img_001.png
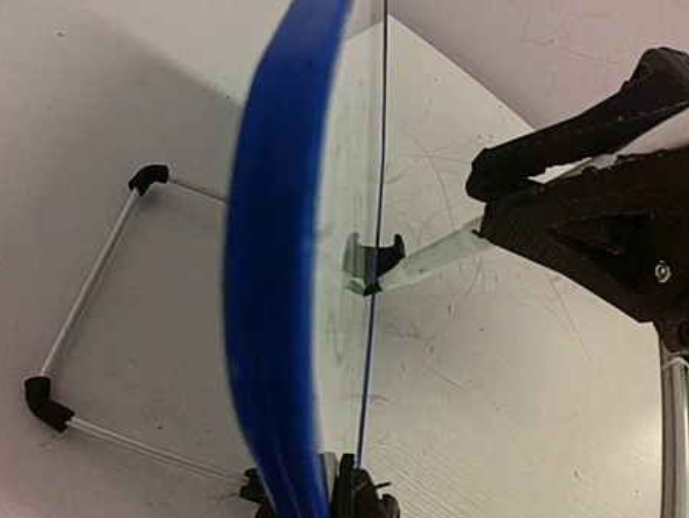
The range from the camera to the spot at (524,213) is 128 millimetres.
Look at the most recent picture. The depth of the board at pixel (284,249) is 38 millimetres.
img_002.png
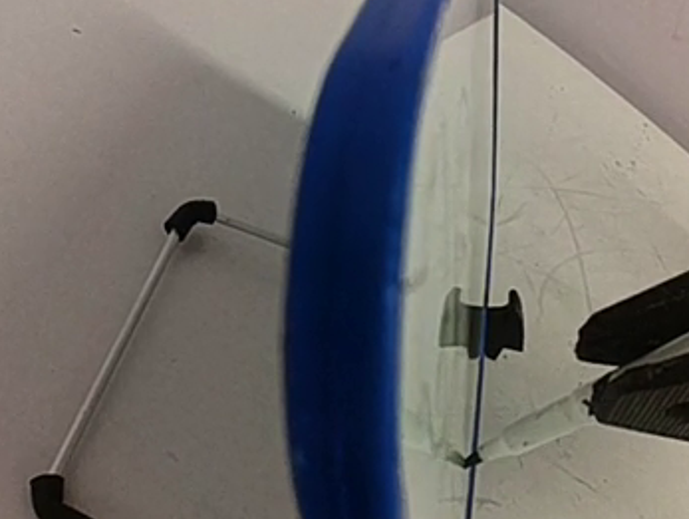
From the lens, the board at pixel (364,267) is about 37 millimetres away.
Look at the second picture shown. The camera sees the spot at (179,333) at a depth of 269 millimetres.
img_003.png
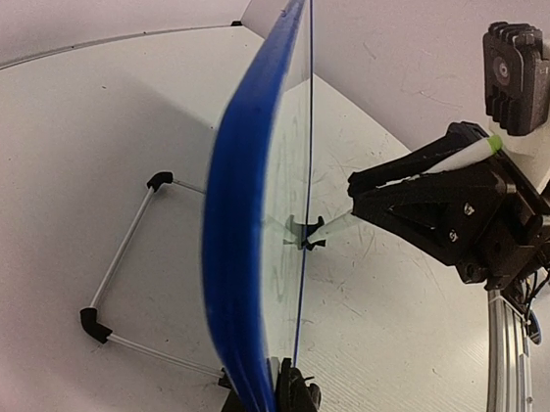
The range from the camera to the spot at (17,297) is 171 millimetres.
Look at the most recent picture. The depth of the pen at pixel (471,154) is 163 millimetres.
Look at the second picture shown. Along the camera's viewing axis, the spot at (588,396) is 147 millimetres out.
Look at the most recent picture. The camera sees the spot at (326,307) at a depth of 296 millimetres.
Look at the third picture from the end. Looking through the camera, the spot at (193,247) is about 283 millimetres away.
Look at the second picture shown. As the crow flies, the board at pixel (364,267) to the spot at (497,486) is 267 millimetres.
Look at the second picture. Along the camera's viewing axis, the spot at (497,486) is 277 millimetres out.
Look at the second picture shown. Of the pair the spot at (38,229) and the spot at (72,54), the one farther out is the spot at (72,54).
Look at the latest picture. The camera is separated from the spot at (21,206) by 211 millimetres.
